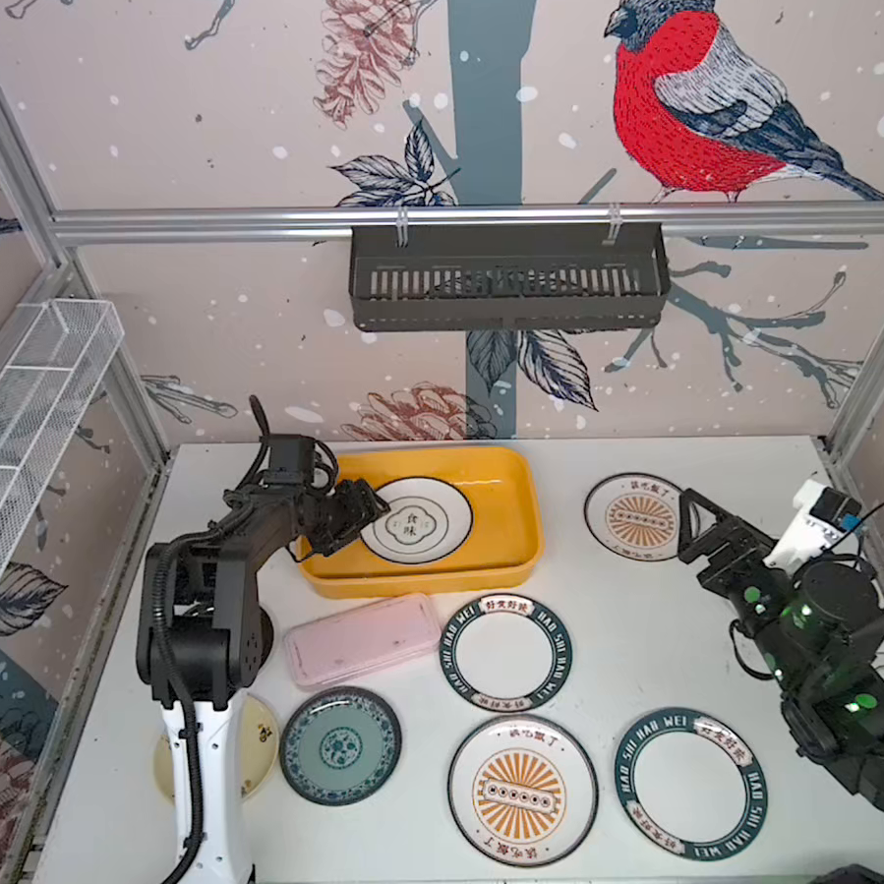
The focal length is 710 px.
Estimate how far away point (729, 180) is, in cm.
93.6
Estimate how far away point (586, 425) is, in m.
1.25
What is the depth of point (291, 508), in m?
0.81
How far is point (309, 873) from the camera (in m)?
0.82
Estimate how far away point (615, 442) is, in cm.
124.8
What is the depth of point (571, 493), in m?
1.15
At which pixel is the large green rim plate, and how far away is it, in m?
(689, 781), 0.861 m
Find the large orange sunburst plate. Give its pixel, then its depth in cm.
(523, 793), 85.2 cm
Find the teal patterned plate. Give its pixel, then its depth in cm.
(339, 745), 89.3 cm
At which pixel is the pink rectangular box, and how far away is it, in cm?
(387, 632), 97.9 cm
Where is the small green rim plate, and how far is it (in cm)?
(502, 651), 97.4 cm
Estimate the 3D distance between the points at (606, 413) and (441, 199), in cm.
45.8
